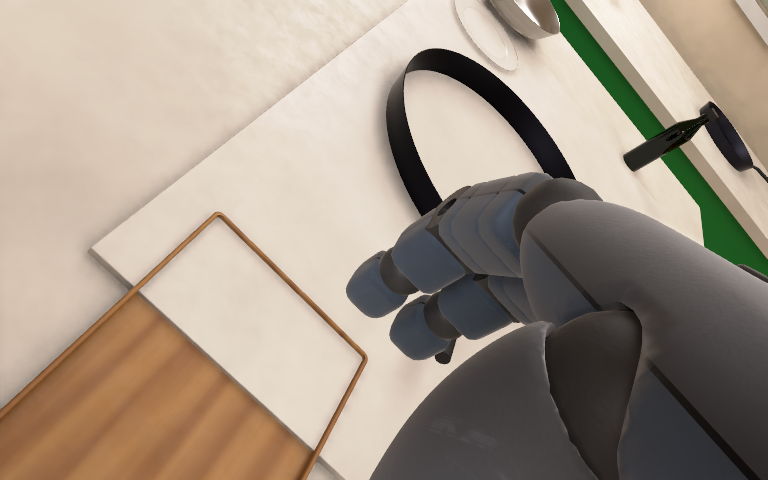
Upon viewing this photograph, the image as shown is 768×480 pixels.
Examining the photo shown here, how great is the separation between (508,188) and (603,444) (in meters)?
0.071

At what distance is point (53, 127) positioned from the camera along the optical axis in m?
0.684

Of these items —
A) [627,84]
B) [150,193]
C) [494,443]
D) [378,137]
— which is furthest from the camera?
[627,84]

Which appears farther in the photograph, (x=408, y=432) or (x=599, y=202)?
(x=599, y=202)

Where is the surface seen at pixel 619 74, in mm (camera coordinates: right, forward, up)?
(1113, 2875, 782)

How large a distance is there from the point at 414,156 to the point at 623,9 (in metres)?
2.788

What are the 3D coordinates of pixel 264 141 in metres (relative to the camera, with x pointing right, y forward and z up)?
(-0.174, 0.888, 0.144)

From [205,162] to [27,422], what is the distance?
14.92 inches

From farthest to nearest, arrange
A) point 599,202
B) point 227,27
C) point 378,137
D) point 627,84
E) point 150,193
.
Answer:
point 627,84 > point 378,137 > point 227,27 > point 150,193 > point 599,202

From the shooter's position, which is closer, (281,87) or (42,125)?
(42,125)

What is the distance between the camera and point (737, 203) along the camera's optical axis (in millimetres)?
2997

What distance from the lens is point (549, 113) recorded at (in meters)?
1.741

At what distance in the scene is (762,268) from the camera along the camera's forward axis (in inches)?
124.29

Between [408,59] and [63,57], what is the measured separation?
0.744 m

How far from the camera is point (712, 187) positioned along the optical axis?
2.996m

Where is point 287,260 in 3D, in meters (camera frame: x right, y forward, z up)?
(-0.129, 0.811, -0.027)

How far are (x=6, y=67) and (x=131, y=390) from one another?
39.0 cm

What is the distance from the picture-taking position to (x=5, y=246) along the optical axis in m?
0.591

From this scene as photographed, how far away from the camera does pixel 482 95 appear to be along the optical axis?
147.5 centimetres

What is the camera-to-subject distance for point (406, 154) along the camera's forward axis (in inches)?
41.97

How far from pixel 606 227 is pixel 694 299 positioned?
2.5cm

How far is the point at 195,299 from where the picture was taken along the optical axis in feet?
2.265

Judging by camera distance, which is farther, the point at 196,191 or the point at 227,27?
the point at 227,27
